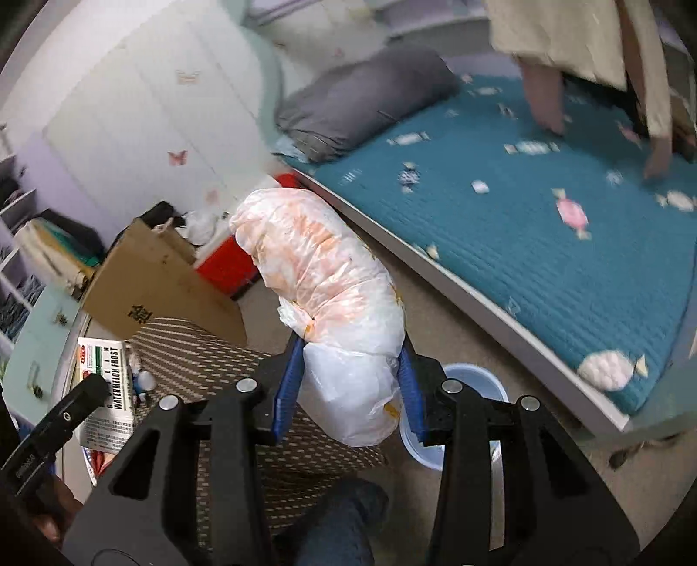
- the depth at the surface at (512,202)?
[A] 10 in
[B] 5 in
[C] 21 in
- C
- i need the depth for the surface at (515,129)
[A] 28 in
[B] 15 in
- A
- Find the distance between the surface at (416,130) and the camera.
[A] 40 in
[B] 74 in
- A
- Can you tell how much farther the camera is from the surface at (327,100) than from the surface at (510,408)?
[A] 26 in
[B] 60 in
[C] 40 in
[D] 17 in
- C
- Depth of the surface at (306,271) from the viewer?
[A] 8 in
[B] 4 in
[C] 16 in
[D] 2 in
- B
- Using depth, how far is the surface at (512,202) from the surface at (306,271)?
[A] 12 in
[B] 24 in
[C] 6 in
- B
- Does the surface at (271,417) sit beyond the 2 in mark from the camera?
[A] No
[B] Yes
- B
